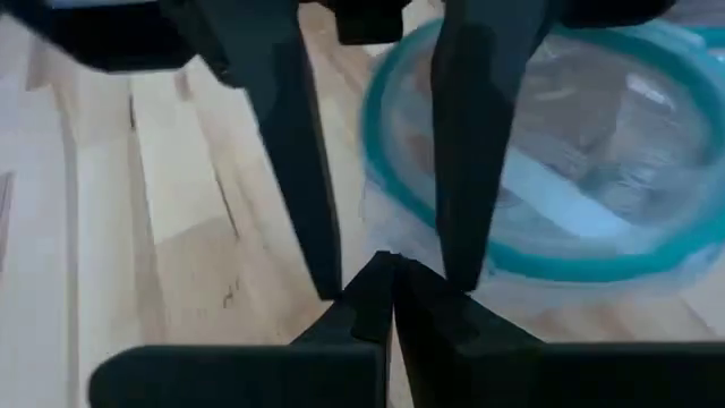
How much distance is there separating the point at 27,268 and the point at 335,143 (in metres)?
0.197

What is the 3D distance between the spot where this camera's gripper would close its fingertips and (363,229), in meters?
0.093

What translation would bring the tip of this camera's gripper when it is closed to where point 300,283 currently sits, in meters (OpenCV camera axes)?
(-0.041, 0.022, 0.080)

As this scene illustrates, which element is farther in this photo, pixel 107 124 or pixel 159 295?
pixel 107 124

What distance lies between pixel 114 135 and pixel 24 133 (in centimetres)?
8.1

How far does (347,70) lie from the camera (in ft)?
0.904

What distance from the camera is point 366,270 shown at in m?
0.091

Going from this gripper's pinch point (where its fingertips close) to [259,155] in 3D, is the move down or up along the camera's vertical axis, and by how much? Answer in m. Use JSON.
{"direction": "up", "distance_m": 0.050}

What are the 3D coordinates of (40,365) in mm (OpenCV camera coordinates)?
(-159, 80, 182)

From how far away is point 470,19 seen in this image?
79mm

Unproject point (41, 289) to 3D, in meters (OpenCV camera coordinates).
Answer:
(-0.179, 0.048, 0.205)

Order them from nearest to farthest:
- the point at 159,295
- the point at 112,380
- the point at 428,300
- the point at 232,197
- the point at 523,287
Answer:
the point at 112,380 → the point at 428,300 → the point at 523,287 → the point at 159,295 → the point at 232,197

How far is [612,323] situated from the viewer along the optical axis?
0.161 metres

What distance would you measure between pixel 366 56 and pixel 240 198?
14.6cm

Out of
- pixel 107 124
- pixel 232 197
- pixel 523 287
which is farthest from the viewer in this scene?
pixel 107 124

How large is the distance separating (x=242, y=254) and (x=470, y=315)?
6.29 inches

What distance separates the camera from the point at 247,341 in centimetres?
17.6

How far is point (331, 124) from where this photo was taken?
0.248m

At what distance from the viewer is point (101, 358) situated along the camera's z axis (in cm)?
18.0

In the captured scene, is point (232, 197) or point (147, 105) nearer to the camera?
point (232, 197)

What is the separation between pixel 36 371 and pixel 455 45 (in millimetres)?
237

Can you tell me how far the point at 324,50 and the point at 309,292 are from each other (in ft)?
0.651

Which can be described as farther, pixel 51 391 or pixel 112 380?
pixel 51 391

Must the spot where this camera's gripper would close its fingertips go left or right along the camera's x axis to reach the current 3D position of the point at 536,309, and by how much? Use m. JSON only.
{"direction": "right", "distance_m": 0.070}

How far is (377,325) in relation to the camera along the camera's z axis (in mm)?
63

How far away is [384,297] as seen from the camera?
0.245 feet

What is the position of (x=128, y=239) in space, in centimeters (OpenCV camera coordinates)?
(-13.7, 2.1, 21.7)
